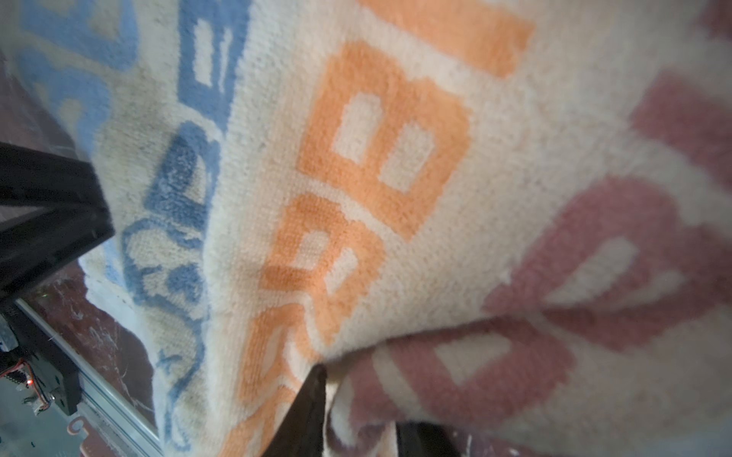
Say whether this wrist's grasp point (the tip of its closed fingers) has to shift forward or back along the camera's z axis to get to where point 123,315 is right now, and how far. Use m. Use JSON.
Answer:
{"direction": "forward", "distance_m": 0.073}

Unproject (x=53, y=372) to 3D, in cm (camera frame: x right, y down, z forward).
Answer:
(-27.6, 12.1, 23.4)

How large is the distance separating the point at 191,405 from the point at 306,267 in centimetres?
8.9

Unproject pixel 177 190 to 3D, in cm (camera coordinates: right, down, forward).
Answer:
(-6.2, -1.3, 9.0)

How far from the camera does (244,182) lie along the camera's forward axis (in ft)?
0.249

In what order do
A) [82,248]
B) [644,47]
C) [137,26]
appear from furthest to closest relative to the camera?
[82,248]
[137,26]
[644,47]

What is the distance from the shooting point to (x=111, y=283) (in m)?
0.156

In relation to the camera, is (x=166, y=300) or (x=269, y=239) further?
(x=166, y=300)

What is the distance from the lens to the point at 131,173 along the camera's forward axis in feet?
0.302

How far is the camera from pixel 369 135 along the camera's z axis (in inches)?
2.49

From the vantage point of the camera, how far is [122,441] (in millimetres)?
238

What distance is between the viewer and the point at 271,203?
0.246ft

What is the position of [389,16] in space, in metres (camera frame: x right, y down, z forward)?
(0.007, -0.042, 0.055)

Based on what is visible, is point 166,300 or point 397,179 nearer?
point 397,179

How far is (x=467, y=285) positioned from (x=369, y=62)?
0.055 meters

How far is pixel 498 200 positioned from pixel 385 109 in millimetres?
32

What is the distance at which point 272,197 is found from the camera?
2.92 inches

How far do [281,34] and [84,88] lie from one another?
3.20 inches

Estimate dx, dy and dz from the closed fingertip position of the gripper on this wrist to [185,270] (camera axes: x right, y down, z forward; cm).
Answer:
(-6.8, -3.5, 1.0)

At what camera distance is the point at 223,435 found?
4.29 inches

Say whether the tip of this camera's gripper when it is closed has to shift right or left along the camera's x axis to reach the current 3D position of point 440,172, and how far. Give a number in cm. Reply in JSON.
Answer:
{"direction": "right", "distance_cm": 2.1}

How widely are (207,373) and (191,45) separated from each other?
0.372 feet

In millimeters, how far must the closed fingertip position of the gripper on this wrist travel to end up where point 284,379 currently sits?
32

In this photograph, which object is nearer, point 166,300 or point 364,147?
point 364,147

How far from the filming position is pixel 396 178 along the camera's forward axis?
0.063 meters

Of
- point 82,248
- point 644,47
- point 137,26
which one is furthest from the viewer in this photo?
point 82,248
